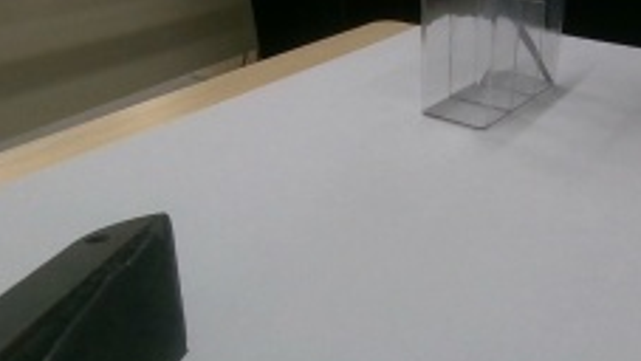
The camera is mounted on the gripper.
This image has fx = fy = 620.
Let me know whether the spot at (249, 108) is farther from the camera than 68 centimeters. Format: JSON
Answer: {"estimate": false}
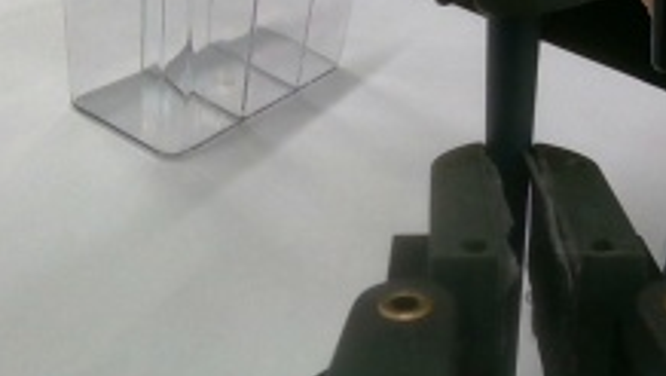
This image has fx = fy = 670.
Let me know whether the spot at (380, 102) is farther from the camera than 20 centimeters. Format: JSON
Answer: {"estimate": true}
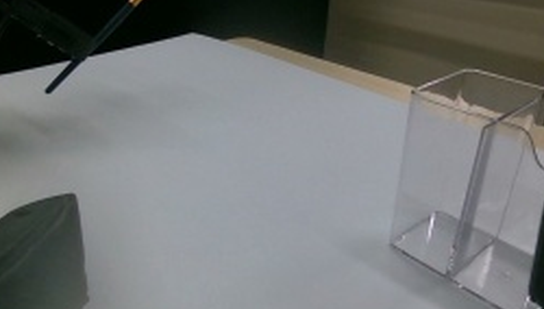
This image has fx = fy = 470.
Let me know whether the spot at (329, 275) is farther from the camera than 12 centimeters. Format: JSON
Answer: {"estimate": true}
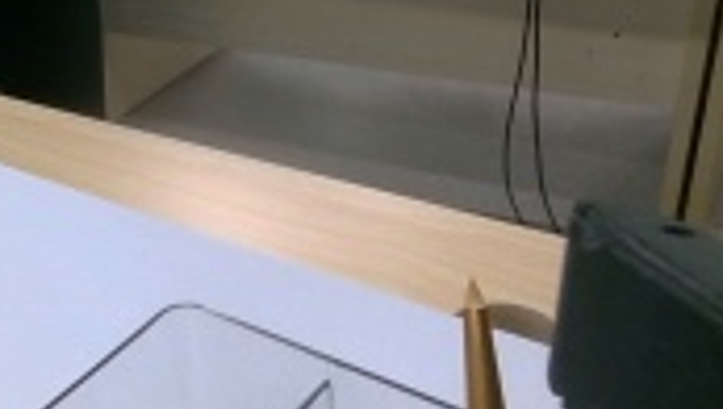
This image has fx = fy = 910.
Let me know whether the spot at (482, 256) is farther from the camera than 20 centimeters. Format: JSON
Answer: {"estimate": true}
